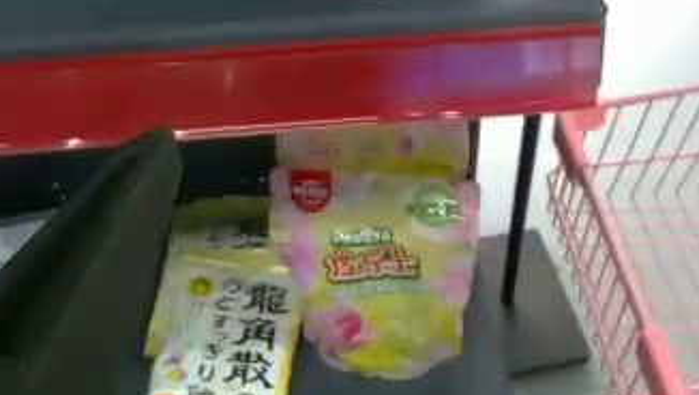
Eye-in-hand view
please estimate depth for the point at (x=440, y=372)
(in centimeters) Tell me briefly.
Depth: 65.0 centimeters.
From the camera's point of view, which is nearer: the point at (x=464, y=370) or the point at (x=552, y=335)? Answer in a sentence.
The point at (x=464, y=370) is closer to the camera.
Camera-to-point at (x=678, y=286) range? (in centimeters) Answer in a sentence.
It's about 128.5 centimeters away.
